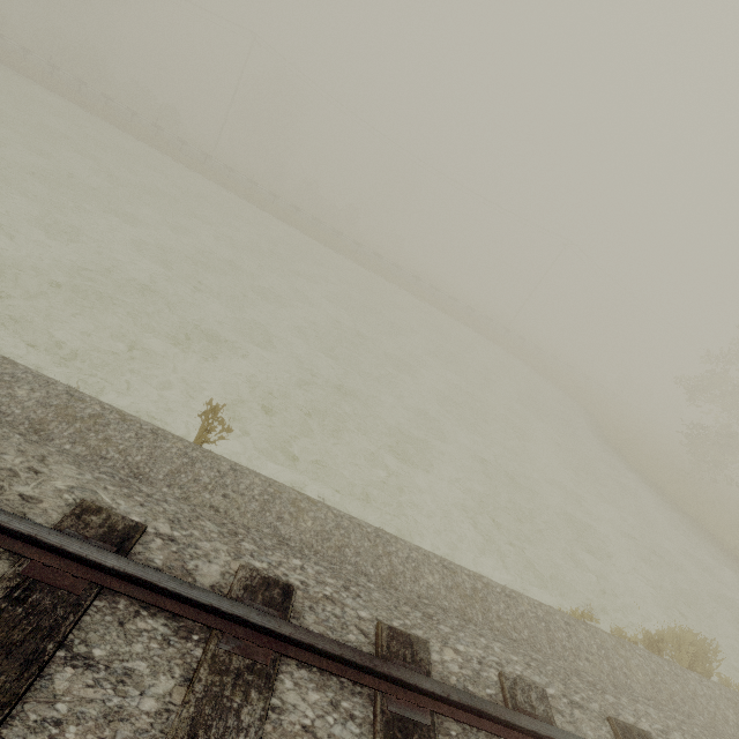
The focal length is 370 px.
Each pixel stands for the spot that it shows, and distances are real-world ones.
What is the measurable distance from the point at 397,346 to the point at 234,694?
47.3 ft

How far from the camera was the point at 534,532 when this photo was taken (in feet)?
28.9

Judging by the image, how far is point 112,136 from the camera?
23.6m

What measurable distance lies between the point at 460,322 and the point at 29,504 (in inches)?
1193

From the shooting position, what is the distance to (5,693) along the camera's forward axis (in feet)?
6.59

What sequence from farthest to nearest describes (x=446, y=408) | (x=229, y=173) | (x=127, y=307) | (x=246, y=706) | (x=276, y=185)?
1. (x=276, y=185)
2. (x=229, y=173)
3. (x=446, y=408)
4. (x=127, y=307)
5. (x=246, y=706)

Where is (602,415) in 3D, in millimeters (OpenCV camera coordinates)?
(15486, 3036, 24594)

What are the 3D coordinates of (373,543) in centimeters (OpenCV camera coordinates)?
(5, 215, 457)

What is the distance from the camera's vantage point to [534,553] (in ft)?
26.5

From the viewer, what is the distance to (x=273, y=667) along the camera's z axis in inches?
108

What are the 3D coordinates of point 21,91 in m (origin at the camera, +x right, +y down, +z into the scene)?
(-19.92, -15.89, 21.14)

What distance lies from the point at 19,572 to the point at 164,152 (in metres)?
32.0

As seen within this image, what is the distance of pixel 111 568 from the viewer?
8.54ft

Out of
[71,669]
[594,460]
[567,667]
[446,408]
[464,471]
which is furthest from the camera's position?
[594,460]

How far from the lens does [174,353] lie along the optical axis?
25.6 ft

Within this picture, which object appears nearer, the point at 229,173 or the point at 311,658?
the point at 311,658

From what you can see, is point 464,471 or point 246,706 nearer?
point 246,706

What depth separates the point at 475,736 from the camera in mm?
3111

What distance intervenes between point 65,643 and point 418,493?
6406mm

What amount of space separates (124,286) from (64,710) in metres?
9.10

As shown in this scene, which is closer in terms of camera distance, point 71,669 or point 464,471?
point 71,669

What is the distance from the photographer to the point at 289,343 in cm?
1122
